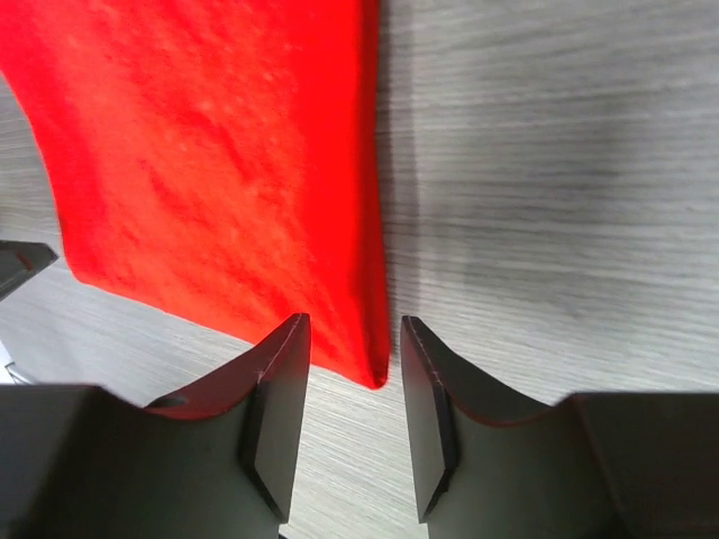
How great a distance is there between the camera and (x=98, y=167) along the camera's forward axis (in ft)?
0.764

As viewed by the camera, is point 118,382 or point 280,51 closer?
point 280,51

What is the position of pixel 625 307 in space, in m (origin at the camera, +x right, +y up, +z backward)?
(0.080, -0.012, -0.132)

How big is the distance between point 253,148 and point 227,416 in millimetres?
131

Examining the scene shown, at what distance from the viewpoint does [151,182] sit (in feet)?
0.697

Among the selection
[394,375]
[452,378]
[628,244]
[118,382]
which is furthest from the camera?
[118,382]

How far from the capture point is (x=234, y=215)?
7.48 inches

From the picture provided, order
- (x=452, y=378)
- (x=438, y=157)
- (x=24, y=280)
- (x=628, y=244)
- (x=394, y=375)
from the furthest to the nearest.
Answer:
(x=24, y=280), (x=394, y=375), (x=438, y=157), (x=628, y=244), (x=452, y=378)

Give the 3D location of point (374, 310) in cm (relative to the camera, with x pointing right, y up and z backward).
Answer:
(0.5, -1.7, -17.6)

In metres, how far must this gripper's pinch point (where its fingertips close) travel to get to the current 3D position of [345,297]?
0.025

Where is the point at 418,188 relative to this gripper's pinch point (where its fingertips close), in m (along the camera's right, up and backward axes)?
(0.023, 0.046, -0.003)

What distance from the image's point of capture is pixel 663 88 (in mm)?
104

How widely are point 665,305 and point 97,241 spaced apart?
0.929 ft

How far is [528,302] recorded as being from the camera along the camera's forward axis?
0.149 meters

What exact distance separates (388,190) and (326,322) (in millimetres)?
62

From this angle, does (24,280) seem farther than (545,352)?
Yes

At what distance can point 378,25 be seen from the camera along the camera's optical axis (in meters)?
0.134

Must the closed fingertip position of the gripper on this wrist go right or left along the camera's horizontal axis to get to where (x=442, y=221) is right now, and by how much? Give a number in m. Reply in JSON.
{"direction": "right", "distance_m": 0.031}

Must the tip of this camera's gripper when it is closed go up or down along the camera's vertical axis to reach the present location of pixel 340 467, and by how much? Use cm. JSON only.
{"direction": "down", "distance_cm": 10.3}

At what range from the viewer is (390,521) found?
10.36 inches

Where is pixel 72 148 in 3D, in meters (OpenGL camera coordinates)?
(-0.159, 0.066, -0.240)

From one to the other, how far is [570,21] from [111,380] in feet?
1.578

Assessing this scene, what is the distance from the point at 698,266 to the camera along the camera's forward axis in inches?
4.60

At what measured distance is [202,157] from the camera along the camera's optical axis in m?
0.186

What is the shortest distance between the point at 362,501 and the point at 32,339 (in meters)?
0.494

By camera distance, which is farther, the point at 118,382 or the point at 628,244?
the point at 118,382

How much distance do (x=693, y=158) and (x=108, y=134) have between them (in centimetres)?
23.7
